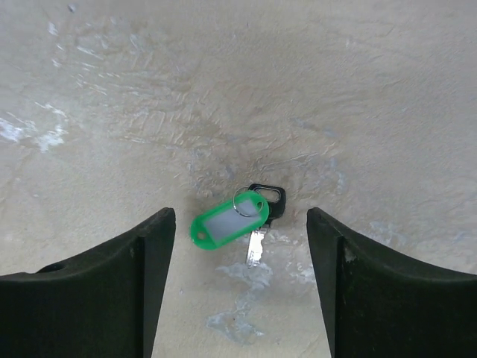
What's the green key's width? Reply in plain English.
The real-world width of the green key is close to 2.1 cm.

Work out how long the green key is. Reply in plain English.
Judging from the image, the green key is about 4.8 cm long.

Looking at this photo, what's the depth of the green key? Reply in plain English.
From the lens, the green key is about 16.6 cm away.

